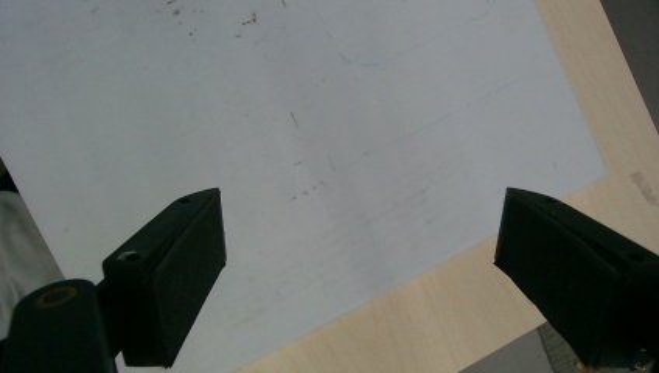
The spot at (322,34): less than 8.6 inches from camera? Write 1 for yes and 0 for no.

0

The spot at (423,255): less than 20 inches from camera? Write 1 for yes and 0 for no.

1

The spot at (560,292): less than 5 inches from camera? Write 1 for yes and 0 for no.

1

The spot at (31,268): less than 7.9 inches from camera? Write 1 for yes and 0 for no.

0

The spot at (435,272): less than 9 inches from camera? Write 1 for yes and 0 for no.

0

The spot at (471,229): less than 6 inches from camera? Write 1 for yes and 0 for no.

0

